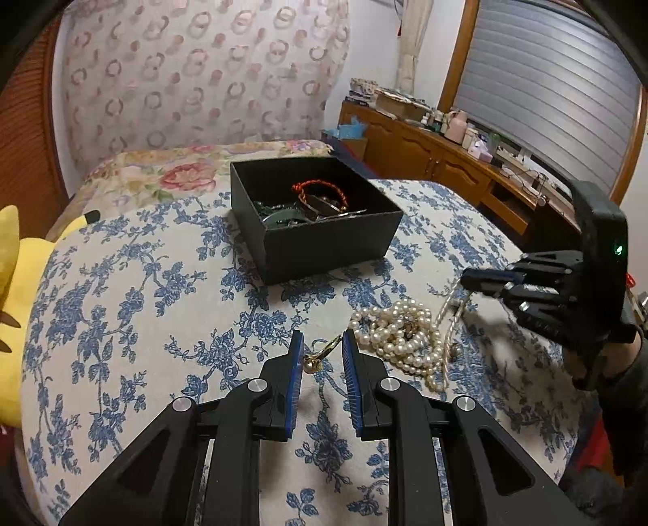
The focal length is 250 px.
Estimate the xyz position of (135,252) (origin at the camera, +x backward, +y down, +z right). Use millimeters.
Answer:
(-194, -23, -185)

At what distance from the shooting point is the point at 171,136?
1424 mm

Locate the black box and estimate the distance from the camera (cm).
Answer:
(324, 243), 19.1 cm

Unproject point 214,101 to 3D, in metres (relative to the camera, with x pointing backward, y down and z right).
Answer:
(-1.413, -1.316, -0.828)

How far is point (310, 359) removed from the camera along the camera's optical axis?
130mm

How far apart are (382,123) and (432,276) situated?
179.8 cm

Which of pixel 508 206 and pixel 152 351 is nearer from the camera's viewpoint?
pixel 152 351

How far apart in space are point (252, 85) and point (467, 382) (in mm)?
2127

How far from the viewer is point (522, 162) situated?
1.126 meters

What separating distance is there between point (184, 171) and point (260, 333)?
1042 mm

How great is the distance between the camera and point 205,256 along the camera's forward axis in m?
0.208

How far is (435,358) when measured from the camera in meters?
0.167

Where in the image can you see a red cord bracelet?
(320, 190)

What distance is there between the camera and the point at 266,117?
67.31 inches

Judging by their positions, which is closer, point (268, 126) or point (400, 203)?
point (400, 203)

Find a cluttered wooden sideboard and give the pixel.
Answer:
(446, 154)

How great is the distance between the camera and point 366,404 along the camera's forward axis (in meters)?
0.074

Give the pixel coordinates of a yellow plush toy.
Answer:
(16, 316)

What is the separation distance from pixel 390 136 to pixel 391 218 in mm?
1712

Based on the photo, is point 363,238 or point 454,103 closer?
point 363,238

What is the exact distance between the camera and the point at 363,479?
109 mm
